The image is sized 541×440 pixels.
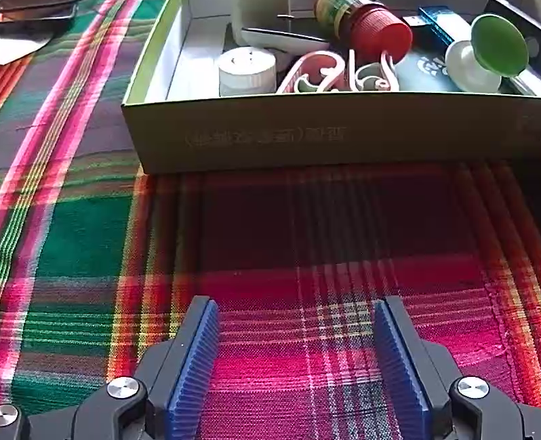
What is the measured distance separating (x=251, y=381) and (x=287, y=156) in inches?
3.32

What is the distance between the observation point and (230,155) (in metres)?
0.158

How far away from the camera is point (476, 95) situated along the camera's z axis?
0.134 metres

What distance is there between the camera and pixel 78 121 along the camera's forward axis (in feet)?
0.647

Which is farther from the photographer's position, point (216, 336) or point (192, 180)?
point (192, 180)

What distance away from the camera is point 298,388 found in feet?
0.376

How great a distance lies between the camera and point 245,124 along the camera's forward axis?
146mm

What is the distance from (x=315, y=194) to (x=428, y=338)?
0.068 meters

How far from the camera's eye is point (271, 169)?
16.6 centimetres

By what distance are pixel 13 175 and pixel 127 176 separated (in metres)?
0.067

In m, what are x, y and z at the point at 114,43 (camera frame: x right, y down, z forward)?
(-0.103, -0.113, 0.241)

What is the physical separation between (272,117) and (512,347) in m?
0.113

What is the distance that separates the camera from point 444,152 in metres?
0.158

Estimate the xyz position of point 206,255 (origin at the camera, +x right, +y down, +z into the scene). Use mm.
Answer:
(-22, 12, 144)

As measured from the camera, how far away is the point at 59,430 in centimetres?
6.9

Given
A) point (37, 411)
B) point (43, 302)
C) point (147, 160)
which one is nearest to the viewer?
point (37, 411)

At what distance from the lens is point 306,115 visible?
0.468 ft

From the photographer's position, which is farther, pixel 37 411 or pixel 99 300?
pixel 99 300

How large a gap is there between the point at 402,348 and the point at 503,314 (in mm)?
58

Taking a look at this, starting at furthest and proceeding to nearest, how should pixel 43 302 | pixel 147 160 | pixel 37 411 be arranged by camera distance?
pixel 147 160 > pixel 43 302 > pixel 37 411

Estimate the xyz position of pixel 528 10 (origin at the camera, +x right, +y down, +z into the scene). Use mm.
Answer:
(180, -146, 226)

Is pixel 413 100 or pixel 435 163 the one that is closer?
pixel 413 100

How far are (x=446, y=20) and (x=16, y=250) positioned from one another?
0.826 ft
